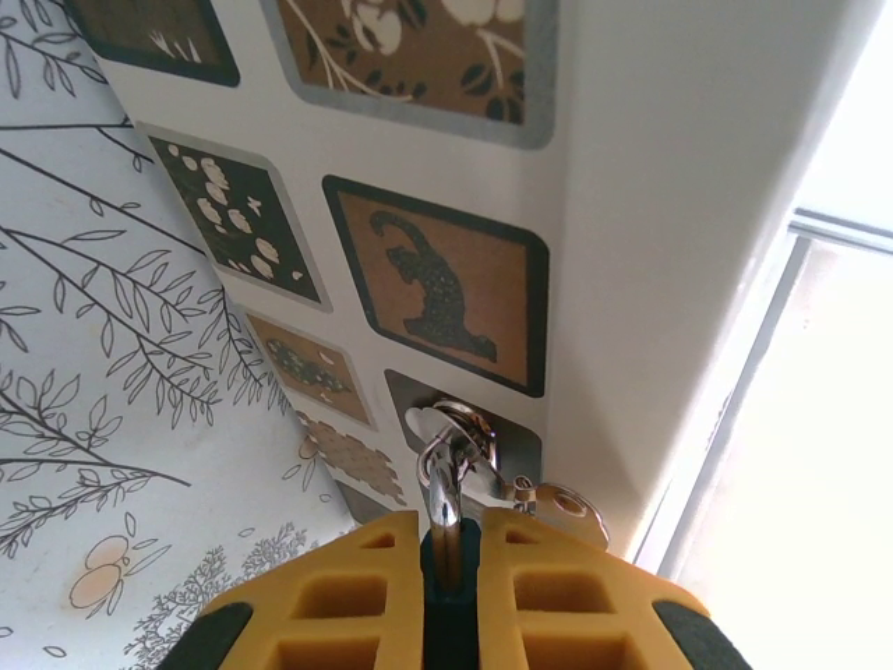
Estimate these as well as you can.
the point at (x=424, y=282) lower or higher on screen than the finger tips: higher
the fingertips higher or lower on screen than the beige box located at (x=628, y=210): lower
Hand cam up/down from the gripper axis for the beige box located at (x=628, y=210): up
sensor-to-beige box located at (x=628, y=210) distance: 0.05 m
